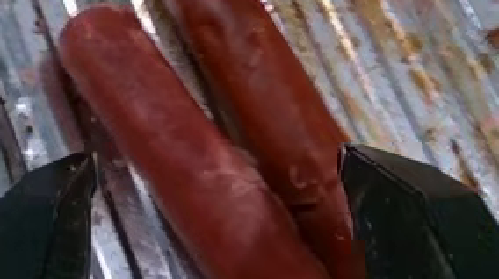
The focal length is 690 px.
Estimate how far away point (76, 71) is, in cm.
12.6
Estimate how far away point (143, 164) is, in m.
0.122
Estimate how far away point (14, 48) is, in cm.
13.2
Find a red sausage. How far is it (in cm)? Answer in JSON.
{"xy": [253, 71], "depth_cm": 13.0}
